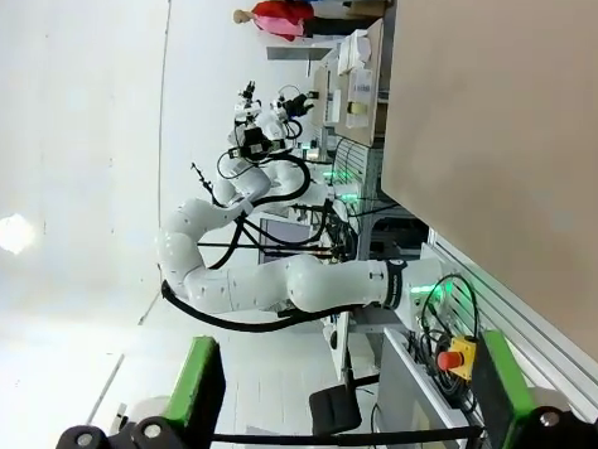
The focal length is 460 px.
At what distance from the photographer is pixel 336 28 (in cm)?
514.2

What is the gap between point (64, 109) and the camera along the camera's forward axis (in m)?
4.715

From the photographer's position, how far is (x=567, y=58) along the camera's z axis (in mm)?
441

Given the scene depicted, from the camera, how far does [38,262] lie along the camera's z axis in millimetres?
5026

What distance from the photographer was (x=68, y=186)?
4938 millimetres

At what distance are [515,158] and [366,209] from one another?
1607 mm

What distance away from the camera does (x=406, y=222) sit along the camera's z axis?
7.498 feet

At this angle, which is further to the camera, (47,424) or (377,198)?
(47,424)

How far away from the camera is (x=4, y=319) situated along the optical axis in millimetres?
4046

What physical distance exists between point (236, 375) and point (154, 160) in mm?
2640

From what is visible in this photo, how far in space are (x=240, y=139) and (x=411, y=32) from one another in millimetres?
537

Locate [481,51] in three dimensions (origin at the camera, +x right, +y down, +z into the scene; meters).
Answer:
(0.291, -0.281, 0.661)

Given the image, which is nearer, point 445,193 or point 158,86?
point 445,193

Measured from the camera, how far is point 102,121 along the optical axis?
4864 millimetres

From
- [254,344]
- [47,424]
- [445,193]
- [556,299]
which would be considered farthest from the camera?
[254,344]

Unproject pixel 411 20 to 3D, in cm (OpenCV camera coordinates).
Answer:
(27.0, -49.9, 101.7)

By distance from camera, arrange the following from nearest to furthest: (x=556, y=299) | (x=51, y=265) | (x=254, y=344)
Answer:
(x=556, y=299) → (x=254, y=344) → (x=51, y=265)

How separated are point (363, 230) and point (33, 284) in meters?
4.568

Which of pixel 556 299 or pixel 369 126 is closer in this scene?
pixel 556 299

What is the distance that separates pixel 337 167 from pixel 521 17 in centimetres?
230.6

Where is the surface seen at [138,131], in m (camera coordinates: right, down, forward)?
(-1.869, -1.059, 5.001)

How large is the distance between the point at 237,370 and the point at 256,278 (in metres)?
3.254

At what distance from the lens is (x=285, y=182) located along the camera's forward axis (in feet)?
4.360
